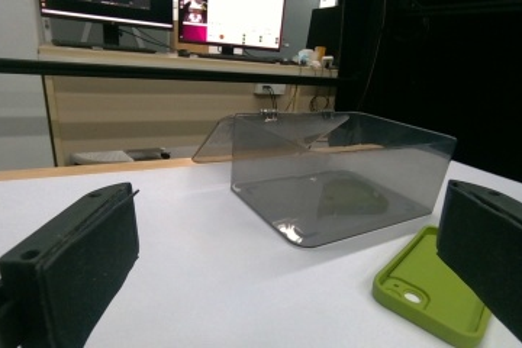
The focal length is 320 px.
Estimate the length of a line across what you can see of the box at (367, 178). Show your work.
True size ~ 26.2 cm
Edges: (231, 181), (444, 177)
Size in pixels = sqrt((444 - 231)**2 + (181 - 177)**2) = 213 px
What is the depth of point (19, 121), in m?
1.194
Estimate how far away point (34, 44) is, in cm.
112.9
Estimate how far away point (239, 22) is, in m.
1.797
